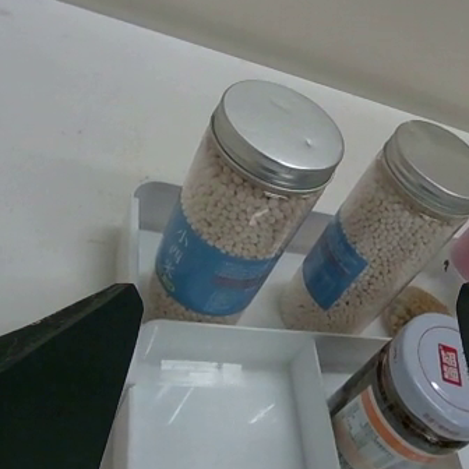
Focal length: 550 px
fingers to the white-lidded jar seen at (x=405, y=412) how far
about 12.5 centimetres

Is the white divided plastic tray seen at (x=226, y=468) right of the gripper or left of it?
left

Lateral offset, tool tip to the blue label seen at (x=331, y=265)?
right by 1.5 centimetres

